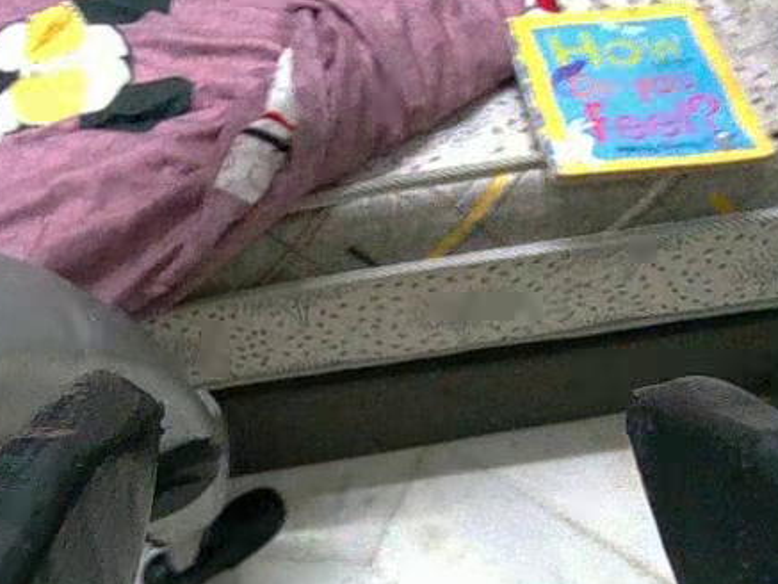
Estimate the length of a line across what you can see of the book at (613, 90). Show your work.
True size: about 16.9 cm
Opposite edges: (525, 98), (738, 79)
Size in pixels = sqrt((738 - 525)^2 + (98 - 79)^2) = 214 px
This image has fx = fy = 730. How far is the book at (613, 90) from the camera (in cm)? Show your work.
Depth = focal length * true size / size in pixels = 730 * 16.9 / 214 = 57.6 cm
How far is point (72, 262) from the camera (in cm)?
52.1
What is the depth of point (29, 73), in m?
0.62
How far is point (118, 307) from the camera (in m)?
0.54
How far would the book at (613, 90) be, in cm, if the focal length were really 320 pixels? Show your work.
Depth = focal length * true size / size in pixels = 320 * 16.9 / 214 = 25.3 cm
